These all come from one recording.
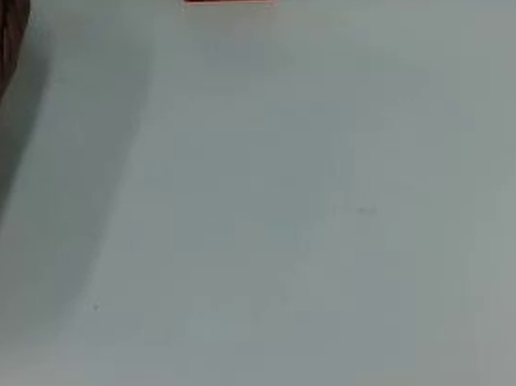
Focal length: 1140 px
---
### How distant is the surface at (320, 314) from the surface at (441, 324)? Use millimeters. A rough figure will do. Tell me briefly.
Best guess: 49 millimetres.

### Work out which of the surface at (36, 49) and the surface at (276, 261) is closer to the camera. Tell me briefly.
Should be the surface at (276, 261).

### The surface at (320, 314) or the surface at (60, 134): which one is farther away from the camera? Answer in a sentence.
The surface at (60, 134) is farther.

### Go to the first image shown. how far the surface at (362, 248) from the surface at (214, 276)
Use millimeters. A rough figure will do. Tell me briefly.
Around 64 millimetres.

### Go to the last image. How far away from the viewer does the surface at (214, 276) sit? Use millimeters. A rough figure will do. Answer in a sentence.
The camera is 480 millimetres from the surface at (214, 276).

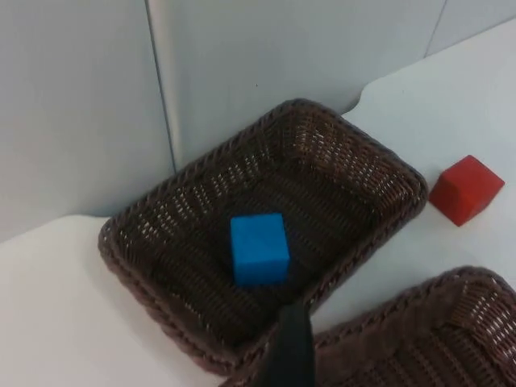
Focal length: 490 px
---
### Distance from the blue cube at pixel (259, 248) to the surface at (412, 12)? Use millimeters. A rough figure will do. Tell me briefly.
Roughly 379 millimetres.

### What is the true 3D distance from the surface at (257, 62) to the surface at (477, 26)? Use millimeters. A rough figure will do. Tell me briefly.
Approximately 404 millimetres.

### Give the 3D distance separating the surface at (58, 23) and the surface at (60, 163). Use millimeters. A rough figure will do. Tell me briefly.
Close to 147 millimetres.

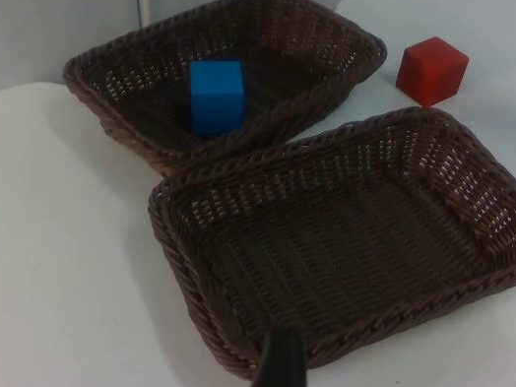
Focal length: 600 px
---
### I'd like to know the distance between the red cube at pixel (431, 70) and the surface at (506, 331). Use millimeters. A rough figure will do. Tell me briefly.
About 287 millimetres.

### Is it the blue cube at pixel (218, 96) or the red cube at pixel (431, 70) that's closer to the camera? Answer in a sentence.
That would be the blue cube.

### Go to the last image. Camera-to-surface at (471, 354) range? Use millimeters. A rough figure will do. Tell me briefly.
Close to 472 millimetres.

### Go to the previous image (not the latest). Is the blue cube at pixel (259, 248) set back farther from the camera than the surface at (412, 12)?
No.

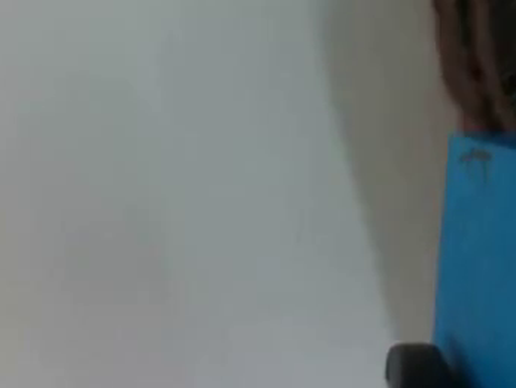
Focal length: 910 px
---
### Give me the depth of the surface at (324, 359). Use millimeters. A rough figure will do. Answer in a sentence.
Its depth is about 312 millimetres.

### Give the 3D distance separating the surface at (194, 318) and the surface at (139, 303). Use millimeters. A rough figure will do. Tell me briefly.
~19 millimetres

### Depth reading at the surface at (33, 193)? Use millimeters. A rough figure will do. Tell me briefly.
Close to 313 millimetres.

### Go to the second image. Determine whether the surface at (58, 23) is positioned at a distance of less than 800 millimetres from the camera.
Yes.

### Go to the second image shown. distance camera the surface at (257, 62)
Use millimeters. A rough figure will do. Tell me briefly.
529 millimetres from the camera.

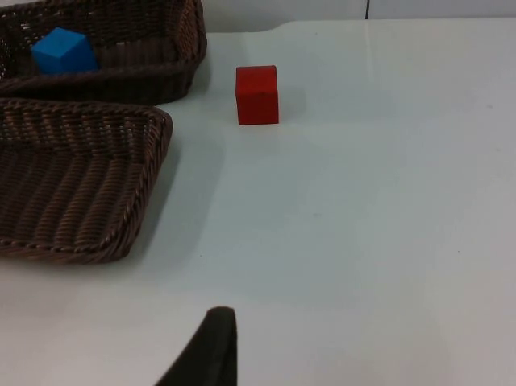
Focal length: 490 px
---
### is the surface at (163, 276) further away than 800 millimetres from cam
No.

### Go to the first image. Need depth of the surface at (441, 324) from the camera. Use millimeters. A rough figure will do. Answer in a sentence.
The camera is 460 millimetres from the surface at (441, 324).

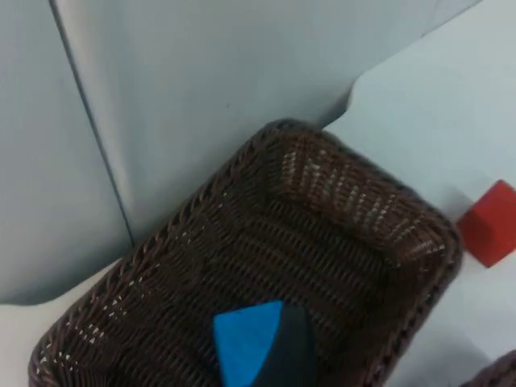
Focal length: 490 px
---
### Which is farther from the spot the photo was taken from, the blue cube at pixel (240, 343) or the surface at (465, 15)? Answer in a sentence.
The surface at (465, 15) is the more distant one.

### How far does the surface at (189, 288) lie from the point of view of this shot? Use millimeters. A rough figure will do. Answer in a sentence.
The surface at (189, 288) sits about 402 millimetres away.

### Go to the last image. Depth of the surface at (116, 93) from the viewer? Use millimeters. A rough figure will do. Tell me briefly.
314 millimetres or so.

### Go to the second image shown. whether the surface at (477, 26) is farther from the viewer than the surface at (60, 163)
Yes.

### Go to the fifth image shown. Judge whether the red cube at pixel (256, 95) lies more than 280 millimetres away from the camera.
Yes.

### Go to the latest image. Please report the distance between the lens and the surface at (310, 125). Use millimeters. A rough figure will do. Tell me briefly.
Approximately 419 millimetres.

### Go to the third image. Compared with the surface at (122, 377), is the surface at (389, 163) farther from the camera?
Yes.

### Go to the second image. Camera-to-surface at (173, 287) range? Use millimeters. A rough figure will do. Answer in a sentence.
It's 482 millimetres away.

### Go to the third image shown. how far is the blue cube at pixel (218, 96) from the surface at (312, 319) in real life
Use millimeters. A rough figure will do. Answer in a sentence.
It comes to 225 millimetres.

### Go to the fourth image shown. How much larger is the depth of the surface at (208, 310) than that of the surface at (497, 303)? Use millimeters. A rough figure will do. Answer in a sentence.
It's 210 millimetres farther away.

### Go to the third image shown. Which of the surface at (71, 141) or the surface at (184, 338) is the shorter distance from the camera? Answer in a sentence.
The surface at (184, 338) is closer to the camera.

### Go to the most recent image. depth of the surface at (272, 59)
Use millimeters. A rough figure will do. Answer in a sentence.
I'd say 405 millimetres.

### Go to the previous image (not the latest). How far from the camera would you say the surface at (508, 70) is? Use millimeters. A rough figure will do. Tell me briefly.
Close to 630 millimetres.

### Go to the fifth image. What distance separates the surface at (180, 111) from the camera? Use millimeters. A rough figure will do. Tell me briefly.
Roughly 617 millimetres.

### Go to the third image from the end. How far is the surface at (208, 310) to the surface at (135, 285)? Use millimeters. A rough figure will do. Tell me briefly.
~26 millimetres

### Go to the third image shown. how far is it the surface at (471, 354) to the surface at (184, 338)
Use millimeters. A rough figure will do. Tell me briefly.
~221 millimetres

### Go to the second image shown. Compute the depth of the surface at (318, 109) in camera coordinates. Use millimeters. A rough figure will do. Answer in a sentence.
Its depth is about 552 millimetres.

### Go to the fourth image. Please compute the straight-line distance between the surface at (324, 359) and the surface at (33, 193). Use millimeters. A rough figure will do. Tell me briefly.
Somewhere around 113 millimetres.

